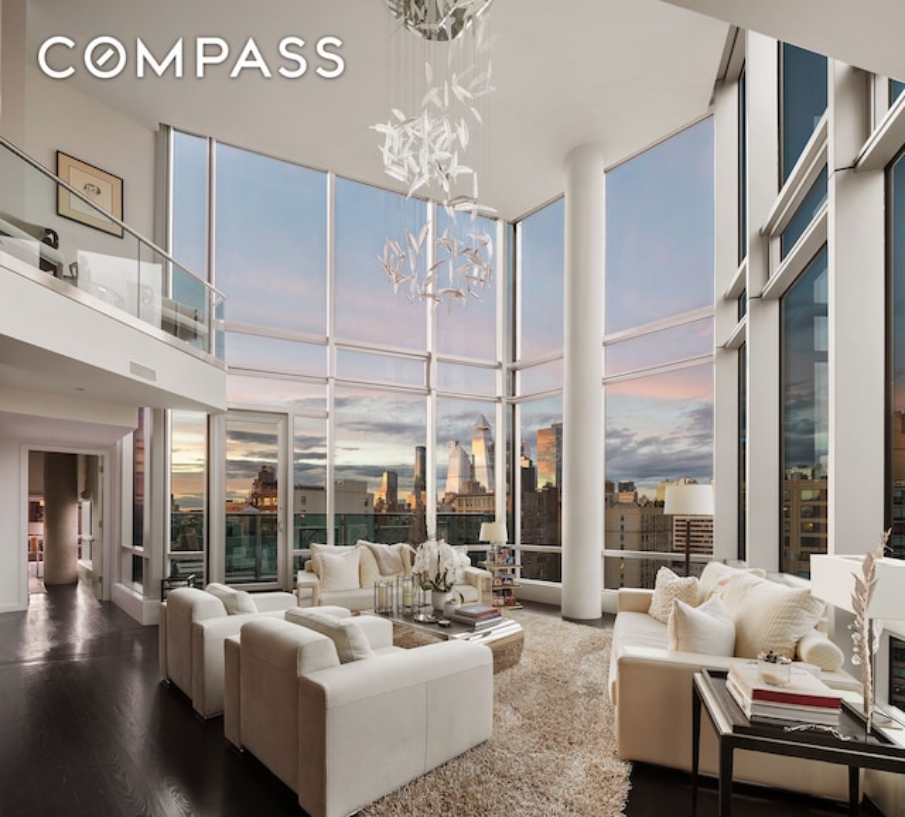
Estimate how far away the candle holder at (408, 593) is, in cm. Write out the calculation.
Opposite edges: (410, 575), (410, 615)
Actual size ≈ 36.6 cm
Apparent size = 615 − 575 = 40 px
Focal length ≈ 630 px
Distance = focal length × actual size ÷ apparent size = 630 × 36.6 ÷ 40 = 576.5 cm
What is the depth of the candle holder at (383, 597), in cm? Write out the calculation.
Opposite edges: (384, 578), (384, 616)
Actual size ≈ 33.7 cm
Apparent size = 616 − 578 = 38 px
Distance = focal length × actual size ÷ apparent size = 630 × 33.7 ÷ 38 = 558.7 cm
